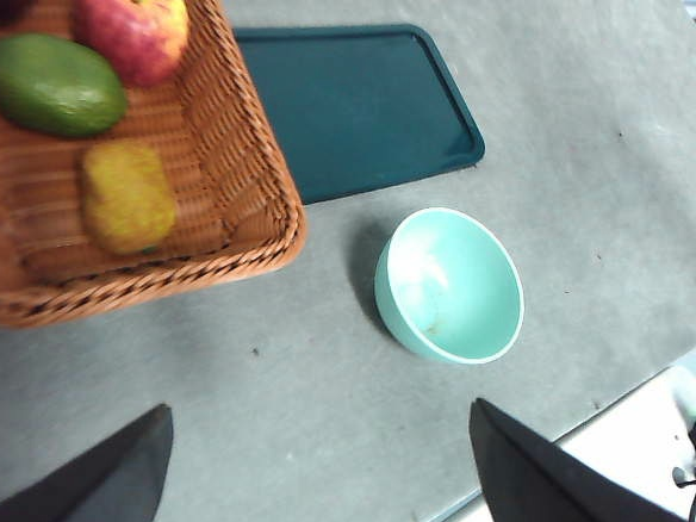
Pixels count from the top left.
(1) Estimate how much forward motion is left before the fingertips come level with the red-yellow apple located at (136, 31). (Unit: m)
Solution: around 0.262 m
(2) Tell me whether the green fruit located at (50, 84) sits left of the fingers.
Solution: yes
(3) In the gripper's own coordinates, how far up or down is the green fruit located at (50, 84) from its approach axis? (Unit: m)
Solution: 0.071 m up
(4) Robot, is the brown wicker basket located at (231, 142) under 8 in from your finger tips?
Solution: no
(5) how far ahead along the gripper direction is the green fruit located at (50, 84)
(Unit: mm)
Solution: around 226 mm
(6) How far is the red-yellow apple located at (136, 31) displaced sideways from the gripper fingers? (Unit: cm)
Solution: 11.6 cm left
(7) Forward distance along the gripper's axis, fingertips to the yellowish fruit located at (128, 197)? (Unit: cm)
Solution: around 20.3 cm
